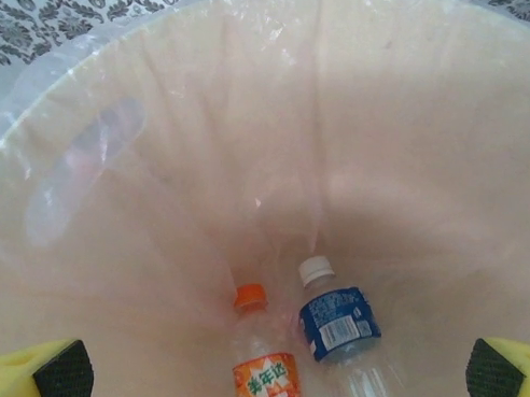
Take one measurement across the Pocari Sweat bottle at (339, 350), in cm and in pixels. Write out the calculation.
Real size ≈ 5.5 cm
Endpoints: (316, 360), (380, 334)
Size in pixels = √((380 - 316)² + (360 - 334)²) = 69 px
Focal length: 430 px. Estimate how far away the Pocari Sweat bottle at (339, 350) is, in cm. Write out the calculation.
Distance from the camera = focal length · real size / size in pixels = 430 · 5.5 / 69 = 34.3 cm
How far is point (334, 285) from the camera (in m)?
0.37
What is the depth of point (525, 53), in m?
0.17
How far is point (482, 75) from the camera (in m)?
0.19
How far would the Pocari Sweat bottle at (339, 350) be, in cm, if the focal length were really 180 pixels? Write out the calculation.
Distance from the camera = focal length · real size / size in pixels = 180 · 5.5 / 69 = 14.3 cm
